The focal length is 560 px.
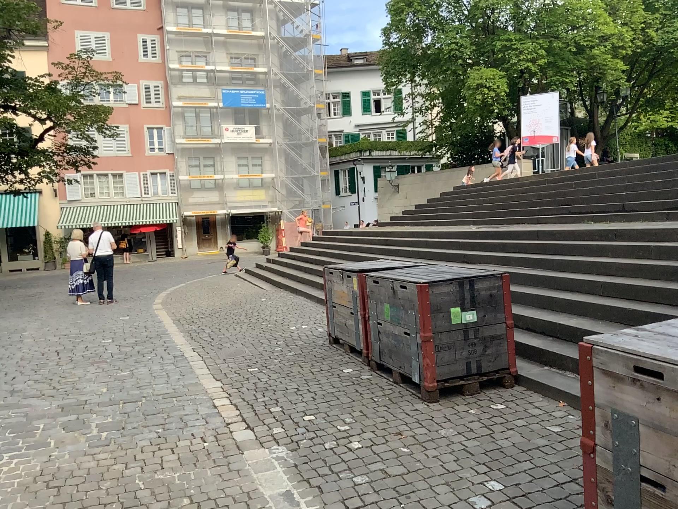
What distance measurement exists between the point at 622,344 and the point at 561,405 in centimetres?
214

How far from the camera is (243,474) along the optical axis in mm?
3340

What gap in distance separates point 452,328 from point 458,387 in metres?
0.49

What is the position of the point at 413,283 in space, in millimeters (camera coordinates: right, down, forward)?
(633, 229, 4469)

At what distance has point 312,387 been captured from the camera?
4953 mm

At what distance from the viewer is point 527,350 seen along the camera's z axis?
4965 millimetres

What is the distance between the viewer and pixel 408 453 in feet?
11.3

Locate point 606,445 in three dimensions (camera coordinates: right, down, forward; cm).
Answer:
(107, 74, 220)

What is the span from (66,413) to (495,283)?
361 cm

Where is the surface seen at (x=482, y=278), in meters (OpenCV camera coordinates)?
(1.18, 0.19, 4.50)

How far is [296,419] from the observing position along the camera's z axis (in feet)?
13.8

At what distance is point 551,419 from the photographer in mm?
3809

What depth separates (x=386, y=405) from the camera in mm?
4355

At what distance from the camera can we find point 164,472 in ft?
11.2

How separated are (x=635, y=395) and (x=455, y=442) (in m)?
1.75

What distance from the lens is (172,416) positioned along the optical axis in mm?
4434
